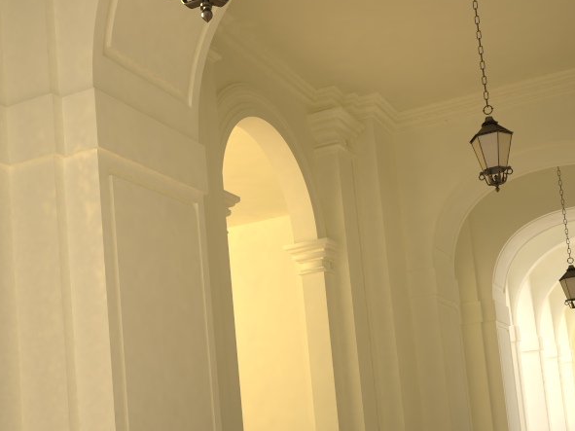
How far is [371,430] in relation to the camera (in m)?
11.9

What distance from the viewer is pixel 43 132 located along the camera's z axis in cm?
611

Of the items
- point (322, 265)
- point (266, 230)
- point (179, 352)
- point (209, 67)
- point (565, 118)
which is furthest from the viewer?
point (266, 230)

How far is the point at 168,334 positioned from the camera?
6364 millimetres

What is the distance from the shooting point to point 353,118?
1313 centimetres

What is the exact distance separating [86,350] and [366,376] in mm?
7024

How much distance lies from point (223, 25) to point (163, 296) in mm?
5182

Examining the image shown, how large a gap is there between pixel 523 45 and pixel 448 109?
199cm

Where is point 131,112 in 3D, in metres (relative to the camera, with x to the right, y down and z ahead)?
(-1.15, -0.74, 6.49)

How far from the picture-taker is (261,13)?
35.3 feet

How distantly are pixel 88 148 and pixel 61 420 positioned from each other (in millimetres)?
1879

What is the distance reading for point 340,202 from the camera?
1262 cm

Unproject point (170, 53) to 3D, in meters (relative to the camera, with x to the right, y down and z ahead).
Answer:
(-0.93, -1.27, 7.10)

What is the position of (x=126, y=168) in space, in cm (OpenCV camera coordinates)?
(-117, -33, 633)

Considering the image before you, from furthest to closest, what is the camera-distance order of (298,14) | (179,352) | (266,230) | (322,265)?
(266,230) > (322,265) > (298,14) > (179,352)

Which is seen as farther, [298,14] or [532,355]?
[532,355]

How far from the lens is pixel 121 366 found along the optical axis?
5.80m

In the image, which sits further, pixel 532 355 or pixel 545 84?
pixel 532 355

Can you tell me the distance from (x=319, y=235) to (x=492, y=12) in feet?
12.1

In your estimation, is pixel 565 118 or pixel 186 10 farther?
pixel 565 118

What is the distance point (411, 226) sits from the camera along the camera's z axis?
1394 centimetres

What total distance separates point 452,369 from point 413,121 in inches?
161

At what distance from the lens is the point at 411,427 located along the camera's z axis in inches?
494
